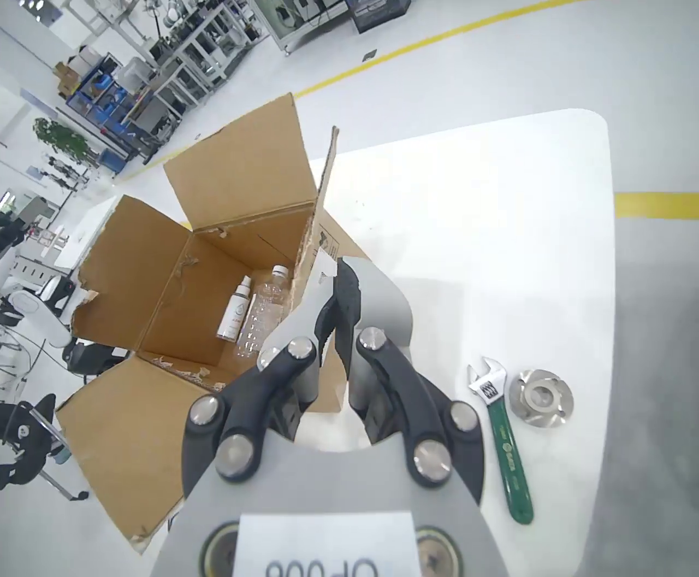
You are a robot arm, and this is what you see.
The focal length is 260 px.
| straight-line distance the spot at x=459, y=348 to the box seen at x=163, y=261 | 19 inches |
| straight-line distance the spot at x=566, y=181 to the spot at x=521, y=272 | 6 inches |
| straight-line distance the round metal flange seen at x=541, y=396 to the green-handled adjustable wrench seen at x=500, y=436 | 2 inches |
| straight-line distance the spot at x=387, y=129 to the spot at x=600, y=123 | 55 inches |
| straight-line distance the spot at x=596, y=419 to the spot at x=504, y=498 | 5 inches |
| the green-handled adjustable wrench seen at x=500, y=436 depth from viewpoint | 10 inches |
